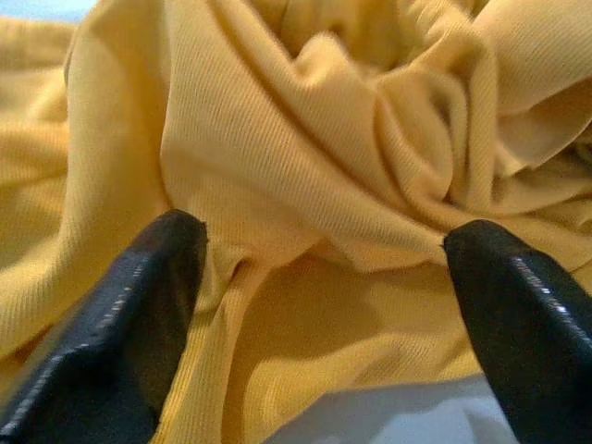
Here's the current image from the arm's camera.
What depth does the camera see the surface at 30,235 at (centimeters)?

About 11.8 cm

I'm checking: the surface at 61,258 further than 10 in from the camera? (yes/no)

No

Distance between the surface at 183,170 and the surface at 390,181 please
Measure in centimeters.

About 6.1 cm

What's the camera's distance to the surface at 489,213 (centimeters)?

About 11.8 cm

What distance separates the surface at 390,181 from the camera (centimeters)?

About 10.7 cm

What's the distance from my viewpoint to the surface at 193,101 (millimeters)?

About 100 mm

